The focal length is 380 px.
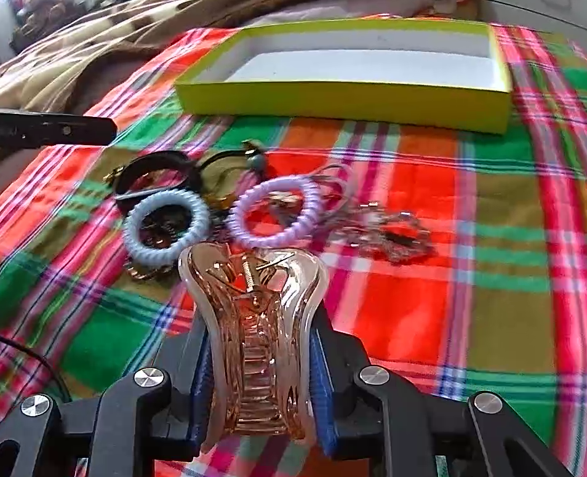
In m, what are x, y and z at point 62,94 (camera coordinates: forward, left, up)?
(0.550, 0.410, 0.254)

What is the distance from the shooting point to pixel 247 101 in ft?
0.955

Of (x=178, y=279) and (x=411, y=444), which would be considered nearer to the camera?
(x=411, y=444)

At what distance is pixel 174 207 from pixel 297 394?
16.0 cm

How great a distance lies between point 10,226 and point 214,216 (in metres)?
0.204

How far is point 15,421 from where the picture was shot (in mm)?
51

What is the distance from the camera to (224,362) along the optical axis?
0.312ft

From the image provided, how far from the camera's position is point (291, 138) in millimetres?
270

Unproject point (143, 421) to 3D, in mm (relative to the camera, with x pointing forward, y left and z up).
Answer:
(62, 27, -35)

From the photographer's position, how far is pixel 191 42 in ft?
1.594

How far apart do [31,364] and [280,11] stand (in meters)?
0.684

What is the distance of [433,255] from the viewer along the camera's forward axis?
0.591 ft

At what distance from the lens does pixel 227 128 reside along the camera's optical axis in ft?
0.978

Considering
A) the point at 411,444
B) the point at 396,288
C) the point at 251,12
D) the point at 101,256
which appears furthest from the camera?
the point at 251,12

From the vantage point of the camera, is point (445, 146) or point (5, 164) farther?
point (5, 164)

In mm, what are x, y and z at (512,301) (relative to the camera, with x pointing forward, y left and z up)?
(154, -102, -31)

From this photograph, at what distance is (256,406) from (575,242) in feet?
0.594

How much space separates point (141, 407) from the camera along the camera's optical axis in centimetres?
6.4

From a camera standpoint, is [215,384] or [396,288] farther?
[396,288]

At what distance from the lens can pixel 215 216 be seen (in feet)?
0.723

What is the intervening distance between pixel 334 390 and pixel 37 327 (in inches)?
7.89

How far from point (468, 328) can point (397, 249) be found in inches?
2.18

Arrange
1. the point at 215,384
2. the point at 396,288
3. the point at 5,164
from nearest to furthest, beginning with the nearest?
1. the point at 215,384
2. the point at 396,288
3. the point at 5,164
